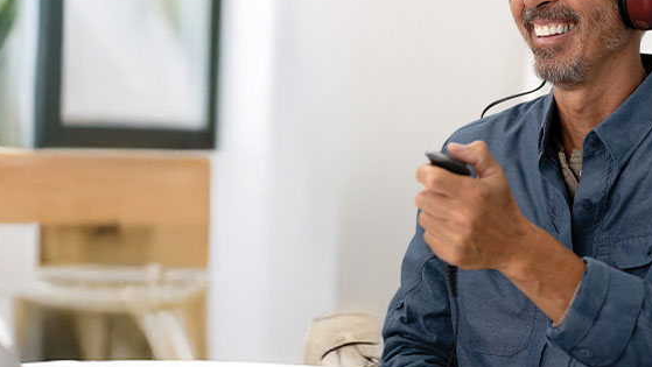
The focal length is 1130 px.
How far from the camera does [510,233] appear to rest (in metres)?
1.08

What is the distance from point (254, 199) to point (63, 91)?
1.85ft

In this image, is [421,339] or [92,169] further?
[92,169]

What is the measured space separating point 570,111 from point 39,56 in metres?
1.68

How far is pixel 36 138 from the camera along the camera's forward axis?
2834 mm

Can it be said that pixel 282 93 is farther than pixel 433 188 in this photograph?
Yes

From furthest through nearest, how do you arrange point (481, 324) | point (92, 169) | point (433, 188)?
point (92, 169) > point (481, 324) > point (433, 188)

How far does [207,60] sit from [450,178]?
214 cm

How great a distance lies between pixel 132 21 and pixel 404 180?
2.81 feet

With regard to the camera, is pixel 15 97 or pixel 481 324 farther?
pixel 15 97

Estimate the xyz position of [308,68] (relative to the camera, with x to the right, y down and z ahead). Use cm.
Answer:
(-5, -30, 297)

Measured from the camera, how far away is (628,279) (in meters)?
1.11

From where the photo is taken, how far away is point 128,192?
2890mm

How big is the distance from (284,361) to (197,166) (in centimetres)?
56

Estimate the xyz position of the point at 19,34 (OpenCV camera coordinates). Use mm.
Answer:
(-785, -382, 2892)

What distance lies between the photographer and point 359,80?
3050mm

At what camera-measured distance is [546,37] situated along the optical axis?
5.13ft

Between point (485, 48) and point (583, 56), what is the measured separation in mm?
1736

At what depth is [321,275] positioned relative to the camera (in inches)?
119

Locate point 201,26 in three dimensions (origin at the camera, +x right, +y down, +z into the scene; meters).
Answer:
(-0.34, -0.43, 3.09)

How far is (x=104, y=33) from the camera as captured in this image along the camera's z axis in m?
2.93

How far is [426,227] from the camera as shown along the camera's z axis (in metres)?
1.10

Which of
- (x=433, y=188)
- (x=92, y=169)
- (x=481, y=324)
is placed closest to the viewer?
(x=433, y=188)
